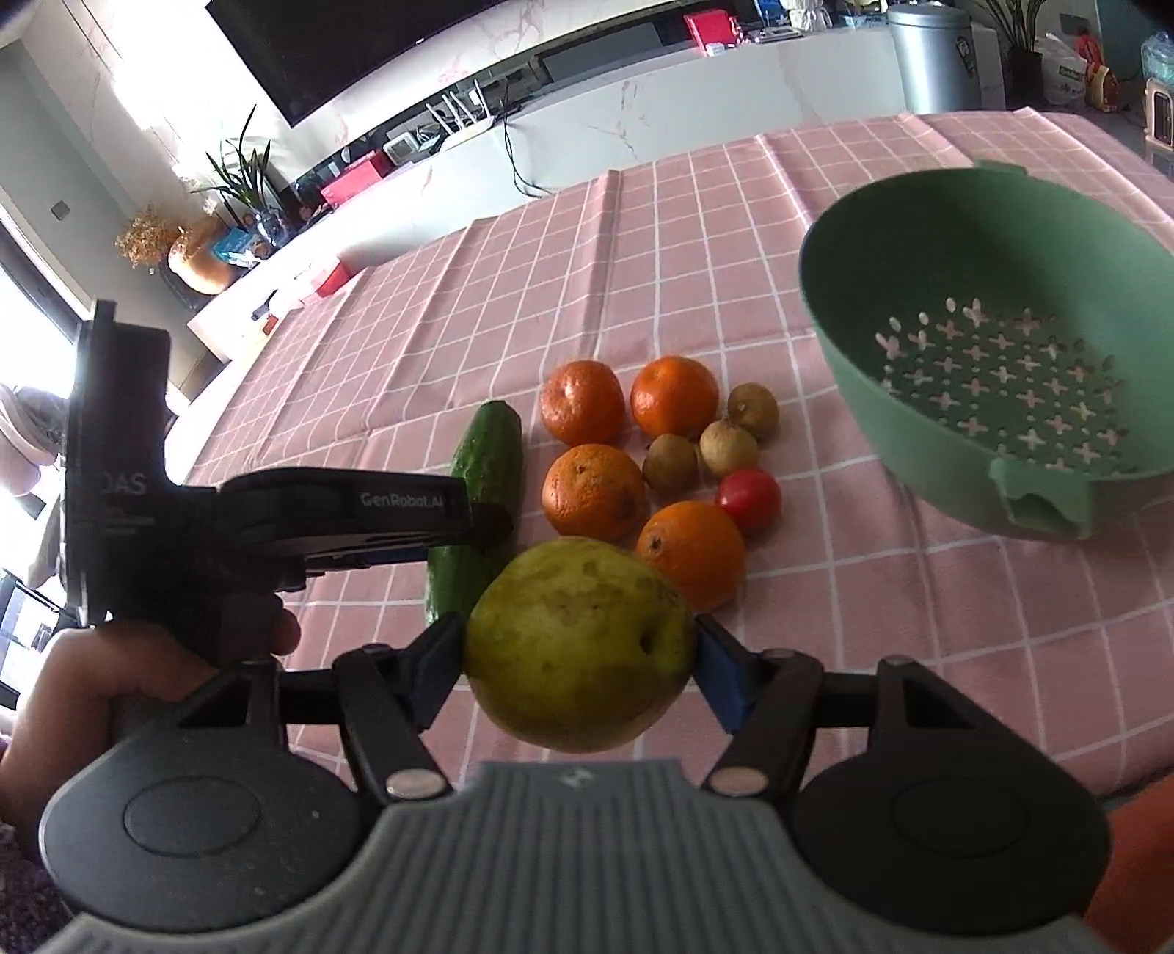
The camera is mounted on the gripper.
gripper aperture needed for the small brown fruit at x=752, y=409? The small brown fruit at x=752, y=409: about 0.026m.
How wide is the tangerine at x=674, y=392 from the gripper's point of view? Roughly 0.041m.
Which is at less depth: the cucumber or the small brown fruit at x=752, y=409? The small brown fruit.
